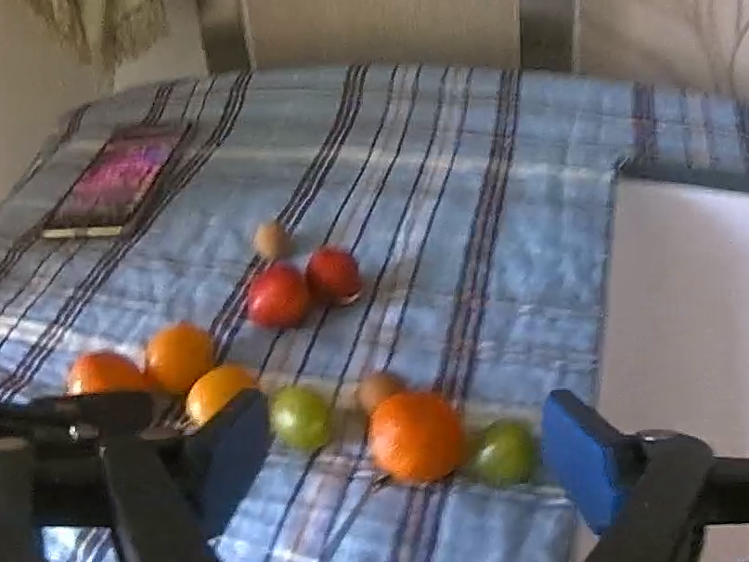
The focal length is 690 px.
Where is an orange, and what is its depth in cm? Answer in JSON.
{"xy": [416, 437], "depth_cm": 25.6}
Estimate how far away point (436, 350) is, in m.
0.334
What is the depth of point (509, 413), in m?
0.297
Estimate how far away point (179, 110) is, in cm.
59.0
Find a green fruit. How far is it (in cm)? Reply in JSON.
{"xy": [302, 416], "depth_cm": 28.0}
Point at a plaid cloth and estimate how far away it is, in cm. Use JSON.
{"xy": [467, 185], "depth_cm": 45.6}
